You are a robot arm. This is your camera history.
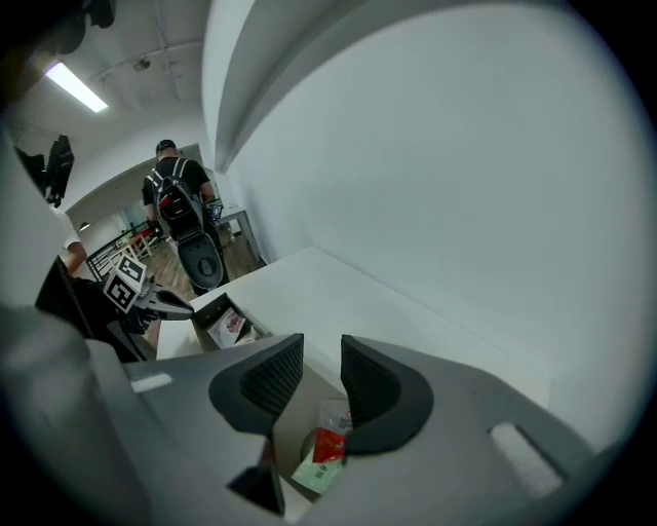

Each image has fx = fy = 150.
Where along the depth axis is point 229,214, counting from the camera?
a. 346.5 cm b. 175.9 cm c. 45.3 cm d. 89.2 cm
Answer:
b.
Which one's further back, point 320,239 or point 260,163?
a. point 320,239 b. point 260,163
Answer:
b.
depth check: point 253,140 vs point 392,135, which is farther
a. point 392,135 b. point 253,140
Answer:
b.
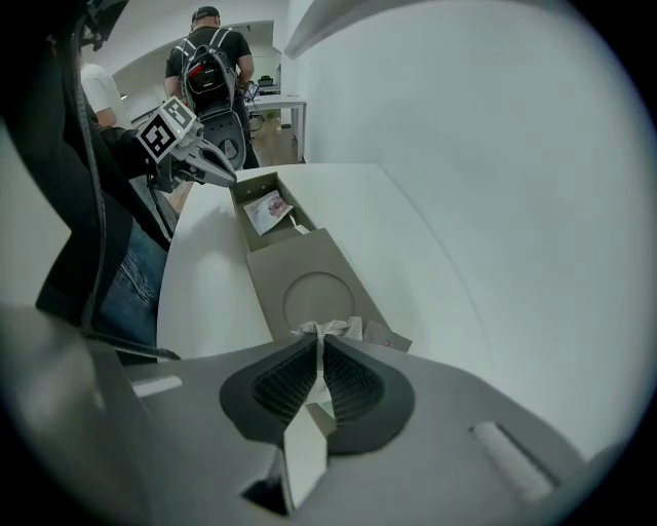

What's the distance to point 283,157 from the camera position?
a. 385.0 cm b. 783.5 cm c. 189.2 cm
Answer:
c.
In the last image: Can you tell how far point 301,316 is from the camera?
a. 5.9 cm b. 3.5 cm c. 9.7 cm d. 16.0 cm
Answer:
d.
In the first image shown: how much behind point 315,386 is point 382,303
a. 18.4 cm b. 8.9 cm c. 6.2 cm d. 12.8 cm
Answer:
a.
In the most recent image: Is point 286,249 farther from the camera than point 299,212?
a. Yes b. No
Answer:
b.
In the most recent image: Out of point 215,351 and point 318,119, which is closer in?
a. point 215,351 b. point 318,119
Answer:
a.
